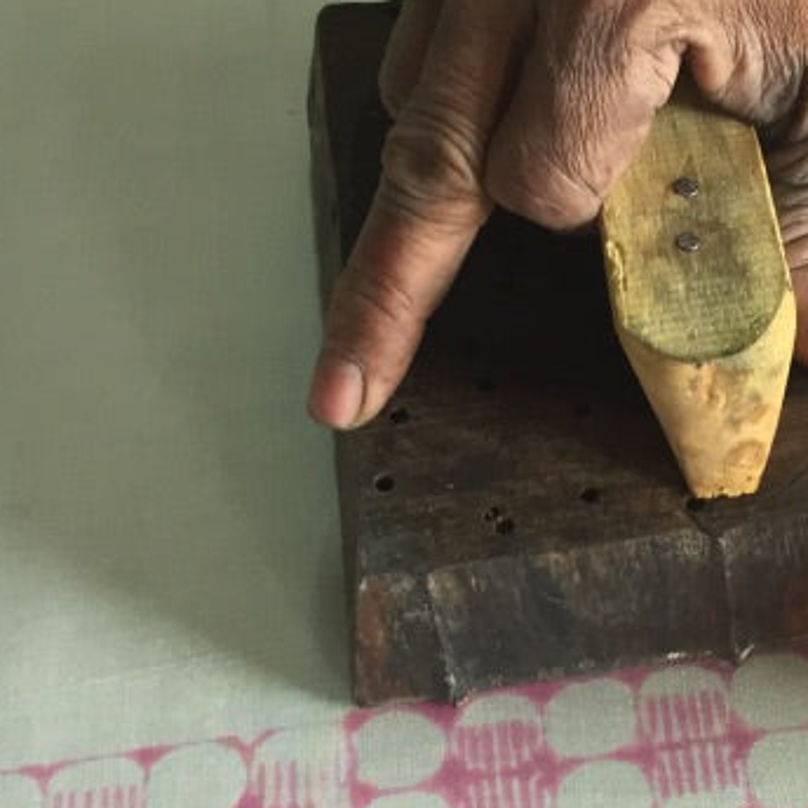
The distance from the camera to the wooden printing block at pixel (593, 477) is 0.672 meters.
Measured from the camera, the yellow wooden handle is 0.649 meters away.
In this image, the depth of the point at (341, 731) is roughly 0.679 meters.
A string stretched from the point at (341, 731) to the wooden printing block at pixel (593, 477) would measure 0.078 meters.
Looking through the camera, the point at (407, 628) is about 0.666 meters away.
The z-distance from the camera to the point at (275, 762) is 0.673 meters.
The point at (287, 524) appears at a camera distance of 0.714 meters.
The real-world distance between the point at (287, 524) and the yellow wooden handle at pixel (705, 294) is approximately 0.129 meters.
